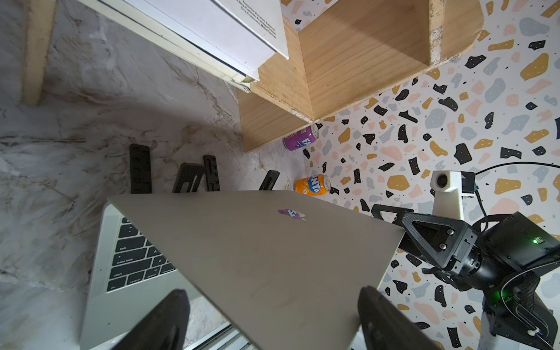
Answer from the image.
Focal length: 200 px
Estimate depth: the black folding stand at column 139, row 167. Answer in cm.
The black folding stand at column 139, row 167 is at a depth of 33 cm.
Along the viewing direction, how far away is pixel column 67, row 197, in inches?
Pixel column 67, row 197 appears at a camera distance of 10 in.
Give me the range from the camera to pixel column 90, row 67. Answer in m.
From the viewpoint of this photo, pixel column 90, row 67 is 0.32 m away.
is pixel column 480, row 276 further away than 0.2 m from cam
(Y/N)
Y
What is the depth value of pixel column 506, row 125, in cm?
From the viewpoint of this photo, pixel column 506, row 125 is 57 cm away.
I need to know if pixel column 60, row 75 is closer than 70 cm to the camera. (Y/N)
Y
